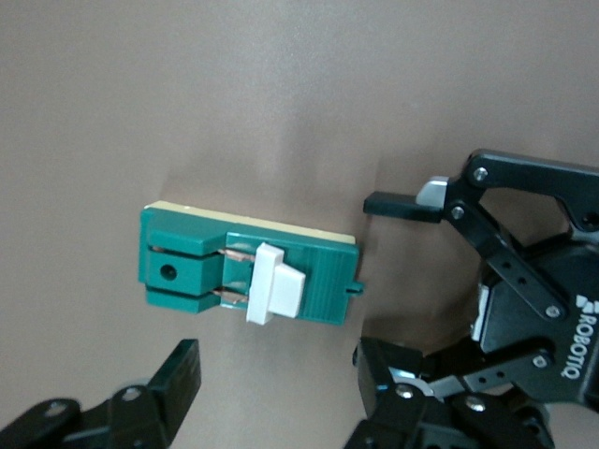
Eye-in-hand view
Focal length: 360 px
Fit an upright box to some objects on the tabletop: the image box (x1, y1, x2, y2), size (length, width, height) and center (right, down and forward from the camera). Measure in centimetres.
1. green plastic switch: [139, 201, 362, 325], [11.6, 4.3, 4.6], [-2.7, 2.1, 19.2] cm

